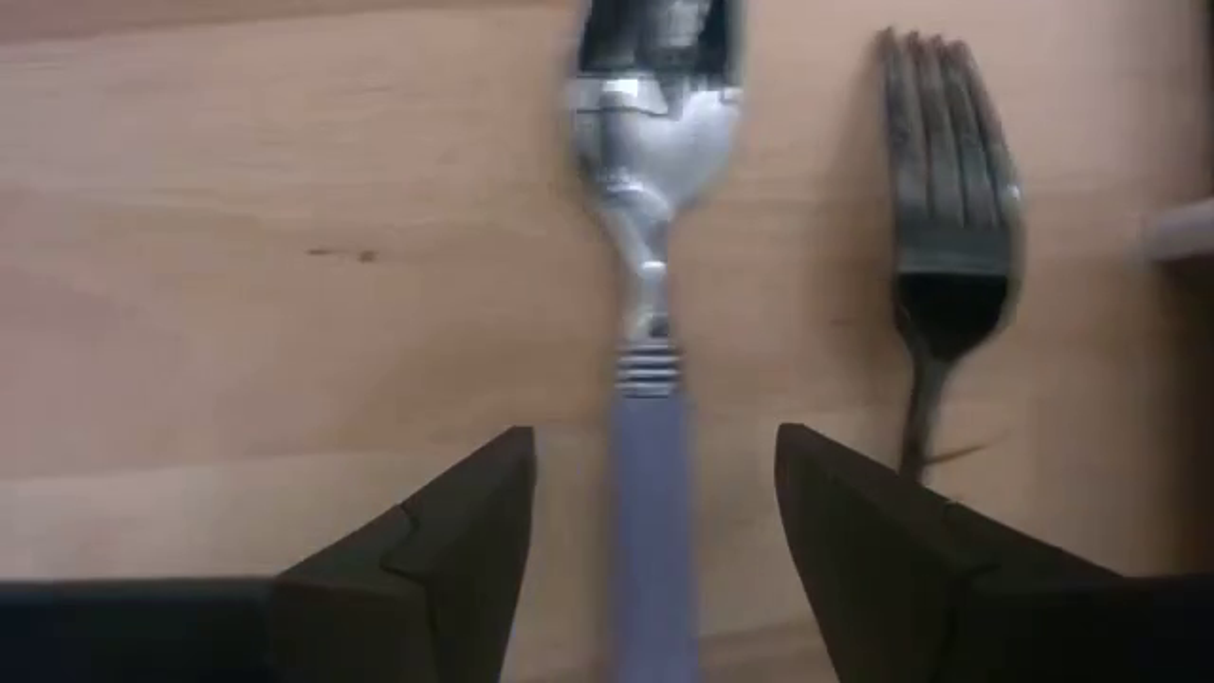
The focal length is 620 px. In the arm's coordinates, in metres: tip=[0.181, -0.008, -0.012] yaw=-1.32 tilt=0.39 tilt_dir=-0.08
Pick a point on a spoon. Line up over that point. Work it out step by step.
Spoon: at (643, 359)
Where the gripper would land: (661, 449)
Offset right in the picture ≈ -0.003 m
Offset up in the picture ≈ 0.015 m
Picture right, in the arm's axes = (cos(yaw), sin(yaw)) = (cos(-1.32), sin(-1.32)) = (0.248, -0.969)
Picture up, in the arm's axes = (-sin(yaw), cos(yaw)) = (0.969, 0.248)
Move = offset right × picture right + offset up × picture up = -0.003 × (0.248, -0.969) + 0.015 × (0.969, 0.248) = (0.014, 0.007) m
Target = tip + move = (0.181, -0.008) + (0.014, 0.007) = (0.195, -0.001) m
Distance to move = √(0.014² + 0.007²) = 0.016 m
Lined up before the move (within 0.02 m)? 0.016 < 0.02, so yes
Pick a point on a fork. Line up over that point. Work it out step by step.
Fork: at (943, 247)
Where the gripper would land: (661, 449)
Offset right in the picture ≈ 0.046 m
Offset up in the picture ≈ 0.036 m
Picture right, in the arm's axes = (cos(yaw), sin(yaw)) = (cos(-1.32), sin(-1.32)) = (0.248, -0.969)
Picture up, in the arm's axes = (-sin(yaw), cos(yaw)) = (0.969, 0.248)
Move = offset right × picture right + offset up × picture up = 0.046 × (0.248, -0.969) + 0.036 × (0.969, 0.248) = (0.046, -0.036) m
Target = tip + move = (0.181, -0.008) + (0.046, -0.036) = (0.227, -0.044) m
Distance to move = √(0.046² + (-0.036)²) = 0.058 m
Lined up before the move (within 0.02 m)? 0.058 ≥ 0.02, so no
